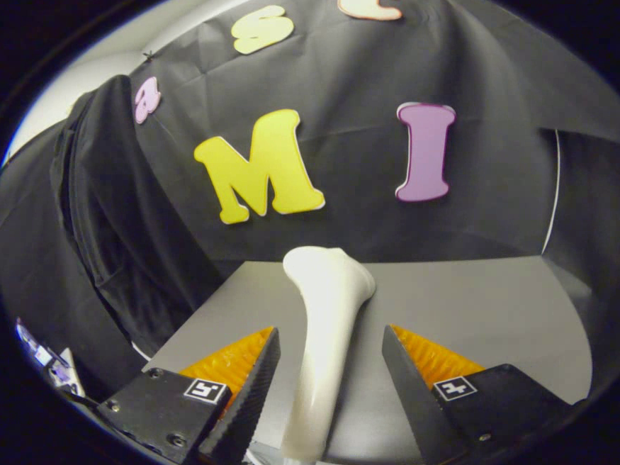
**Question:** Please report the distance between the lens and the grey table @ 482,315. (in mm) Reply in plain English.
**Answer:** Somewhere near 189 mm.

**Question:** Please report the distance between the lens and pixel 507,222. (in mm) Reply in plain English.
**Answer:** Somewhere near 461 mm.

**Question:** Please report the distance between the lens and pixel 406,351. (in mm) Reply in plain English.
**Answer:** Somewhere near 97 mm.

